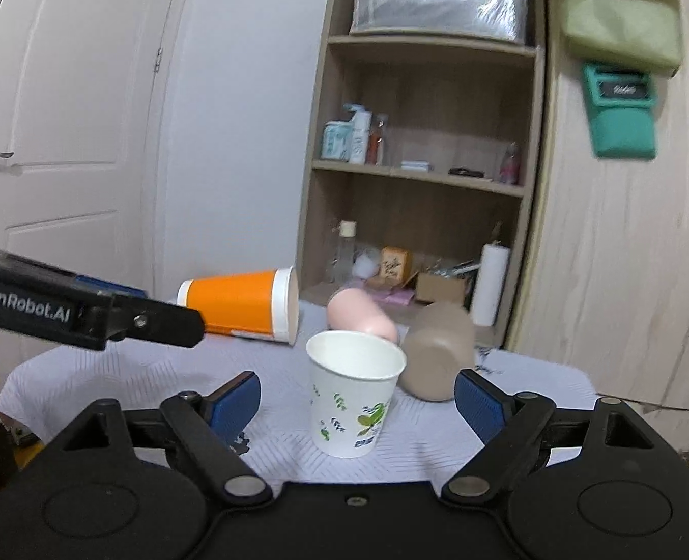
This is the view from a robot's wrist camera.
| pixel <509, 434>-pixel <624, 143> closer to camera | pixel <509, 434> |
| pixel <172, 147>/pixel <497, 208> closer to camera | pixel <497, 208> |
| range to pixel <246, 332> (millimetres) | 426 |
